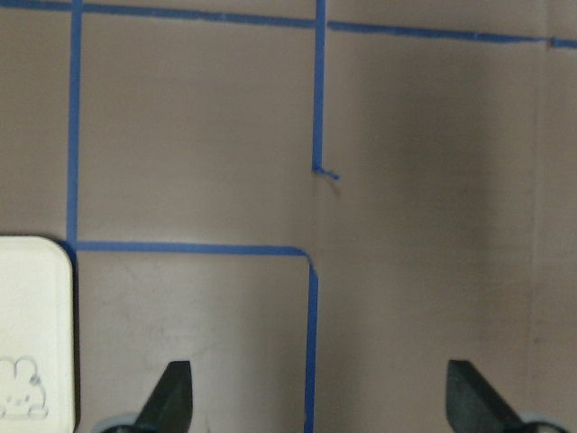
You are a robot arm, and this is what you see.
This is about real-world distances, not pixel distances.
point (214, 290) → point (376, 95) length:
10.2 inches
depth to point (285, 262):
16.8 inches
point-to-point distance point (285, 262)–point (413, 175):
6.3 inches
point (481, 207) distance from point (146, 142):
13.8 inches
camera depth of point (146, 142):
16.2 inches
